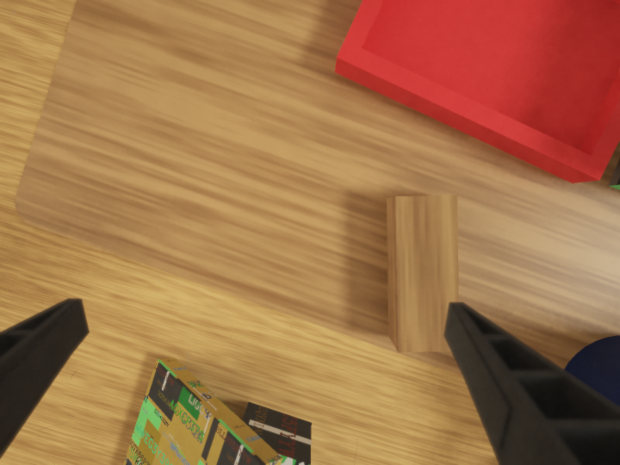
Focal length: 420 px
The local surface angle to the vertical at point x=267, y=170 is 90°.
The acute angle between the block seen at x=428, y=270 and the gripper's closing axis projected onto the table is 88°.
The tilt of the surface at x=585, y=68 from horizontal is 0°.
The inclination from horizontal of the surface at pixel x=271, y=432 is 90°.
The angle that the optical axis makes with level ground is 87°.
